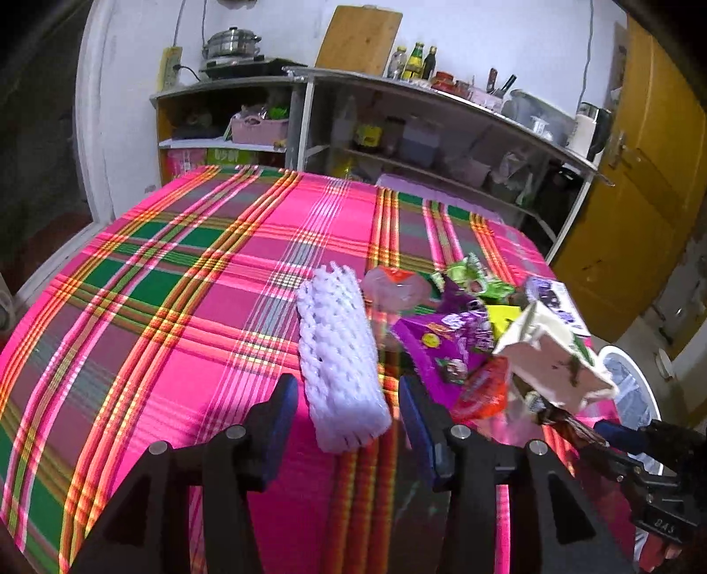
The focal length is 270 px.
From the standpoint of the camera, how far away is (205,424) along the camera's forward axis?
0.117m

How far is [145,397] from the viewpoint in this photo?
0.380ft

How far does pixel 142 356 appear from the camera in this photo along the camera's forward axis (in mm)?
132

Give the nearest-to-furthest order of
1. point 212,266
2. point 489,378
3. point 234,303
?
point 489,378, point 234,303, point 212,266

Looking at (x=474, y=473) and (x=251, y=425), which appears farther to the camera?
(x=251, y=425)

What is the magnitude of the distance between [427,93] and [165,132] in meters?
1.097

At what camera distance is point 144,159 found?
801mm

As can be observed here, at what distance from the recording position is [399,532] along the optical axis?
9.4cm

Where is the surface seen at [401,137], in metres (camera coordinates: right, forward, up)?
(0.212, 0.949, 0.710)

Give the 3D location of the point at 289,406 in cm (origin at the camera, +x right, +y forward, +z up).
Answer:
(-2.4, 10.1, -3.9)

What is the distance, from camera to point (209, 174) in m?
0.347

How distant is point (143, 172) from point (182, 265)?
116.1cm

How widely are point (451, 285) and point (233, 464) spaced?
142 millimetres

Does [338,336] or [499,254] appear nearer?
[338,336]

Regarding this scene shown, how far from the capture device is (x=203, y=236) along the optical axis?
0.748ft

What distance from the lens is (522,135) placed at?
25.01 inches

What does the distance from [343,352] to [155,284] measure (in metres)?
0.164

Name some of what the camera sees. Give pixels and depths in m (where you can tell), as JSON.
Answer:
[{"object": "brown wrapper", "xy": [561, 417], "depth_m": 0.134}, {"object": "white foam net sleeve", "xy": [340, 353]}, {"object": "plaid tablecloth", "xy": [177, 309], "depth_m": 0.163}, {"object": "purple wrapper", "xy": [438, 345], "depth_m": 0.135}]
